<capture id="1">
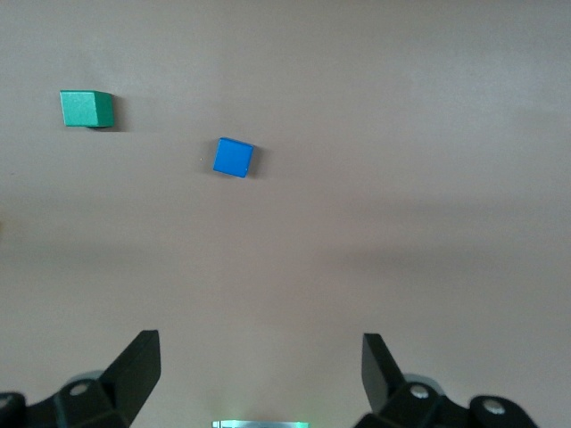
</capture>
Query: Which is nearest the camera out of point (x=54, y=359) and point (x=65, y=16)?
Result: Point (x=65, y=16) is nearer the lens.
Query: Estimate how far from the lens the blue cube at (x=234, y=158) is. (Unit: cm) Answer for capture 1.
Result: The depth is 50.9 centimeters.
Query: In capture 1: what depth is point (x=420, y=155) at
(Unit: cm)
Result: Point (x=420, y=155) sits about 56.1 centimeters away.
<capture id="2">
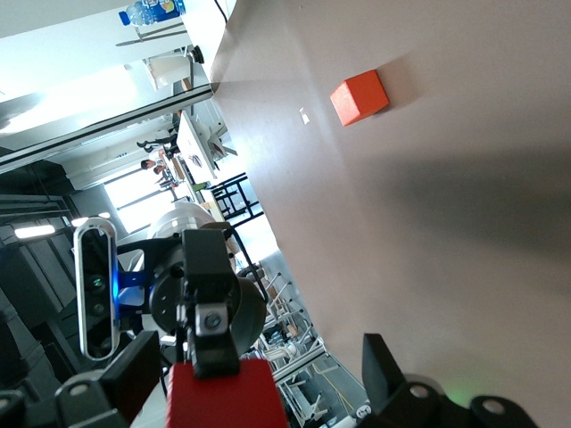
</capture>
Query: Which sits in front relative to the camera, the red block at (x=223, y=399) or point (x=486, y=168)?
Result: the red block at (x=223, y=399)
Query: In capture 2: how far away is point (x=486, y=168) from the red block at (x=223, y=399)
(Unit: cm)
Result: 33.3 centimeters
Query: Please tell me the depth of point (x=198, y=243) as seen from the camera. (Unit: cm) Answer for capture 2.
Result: It's roughly 18.7 centimeters from the lens.
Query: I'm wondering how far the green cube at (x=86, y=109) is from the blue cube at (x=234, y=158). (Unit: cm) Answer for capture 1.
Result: roughly 21.6 centimeters
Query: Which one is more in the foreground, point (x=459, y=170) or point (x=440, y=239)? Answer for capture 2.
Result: Point (x=459, y=170), I think.
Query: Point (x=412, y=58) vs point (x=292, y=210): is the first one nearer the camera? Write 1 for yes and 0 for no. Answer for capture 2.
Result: 1
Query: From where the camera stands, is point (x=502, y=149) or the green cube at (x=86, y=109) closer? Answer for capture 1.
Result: The green cube at (x=86, y=109) is in front.
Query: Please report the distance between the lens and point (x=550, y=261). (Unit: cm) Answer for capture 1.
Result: It's roughly 60.9 centimeters from the lens.
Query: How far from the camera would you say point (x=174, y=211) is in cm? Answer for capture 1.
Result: Estimated at 56.8 centimeters.
